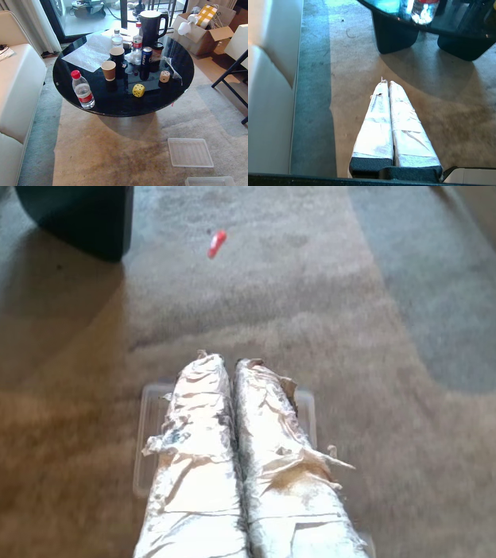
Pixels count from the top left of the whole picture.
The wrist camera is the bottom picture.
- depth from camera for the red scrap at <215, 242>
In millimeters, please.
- 991 mm
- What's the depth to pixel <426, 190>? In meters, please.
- 1.128 m
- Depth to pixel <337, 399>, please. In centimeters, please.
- 84.2 cm
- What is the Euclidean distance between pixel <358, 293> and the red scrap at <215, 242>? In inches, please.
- 11.0 in
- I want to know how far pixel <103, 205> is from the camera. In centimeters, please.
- 81.0 cm
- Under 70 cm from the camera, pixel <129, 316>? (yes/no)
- no
